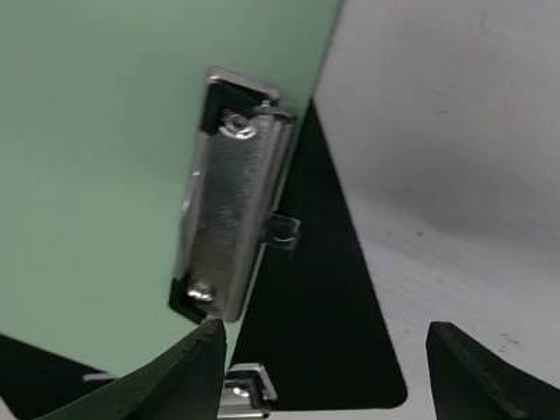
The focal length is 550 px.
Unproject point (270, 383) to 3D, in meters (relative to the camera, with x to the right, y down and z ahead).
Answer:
(-0.004, 0.076, 0.235)

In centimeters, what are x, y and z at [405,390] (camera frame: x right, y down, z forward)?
(5.1, 7.4, 21.4)

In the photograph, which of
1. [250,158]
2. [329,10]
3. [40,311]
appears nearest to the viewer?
[329,10]

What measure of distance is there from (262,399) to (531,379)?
0.163 m

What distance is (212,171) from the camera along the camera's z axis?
7.08 inches

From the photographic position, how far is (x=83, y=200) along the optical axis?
0.207 m

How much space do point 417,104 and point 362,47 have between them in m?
0.022

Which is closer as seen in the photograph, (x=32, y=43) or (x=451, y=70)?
(x=451, y=70)

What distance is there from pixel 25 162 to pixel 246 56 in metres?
0.097

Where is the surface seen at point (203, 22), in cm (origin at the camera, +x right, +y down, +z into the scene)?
(-2.1, -5.2, 16.0)

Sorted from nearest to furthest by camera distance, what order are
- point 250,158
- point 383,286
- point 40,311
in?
point 250,158 < point 383,286 < point 40,311

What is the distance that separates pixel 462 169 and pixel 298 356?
0.347 ft

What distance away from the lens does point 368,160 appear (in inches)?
6.72

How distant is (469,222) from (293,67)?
73 millimetres

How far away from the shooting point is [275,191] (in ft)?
0.592

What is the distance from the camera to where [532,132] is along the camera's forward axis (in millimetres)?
150

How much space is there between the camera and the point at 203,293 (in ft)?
0.684

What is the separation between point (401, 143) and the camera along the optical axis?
0.164 metres

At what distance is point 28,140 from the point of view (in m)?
0.201

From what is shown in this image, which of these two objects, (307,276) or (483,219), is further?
(307,276)

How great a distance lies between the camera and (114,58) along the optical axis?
174 mm

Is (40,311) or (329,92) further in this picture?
(40,311)

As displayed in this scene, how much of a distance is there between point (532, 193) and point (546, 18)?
0.050 m
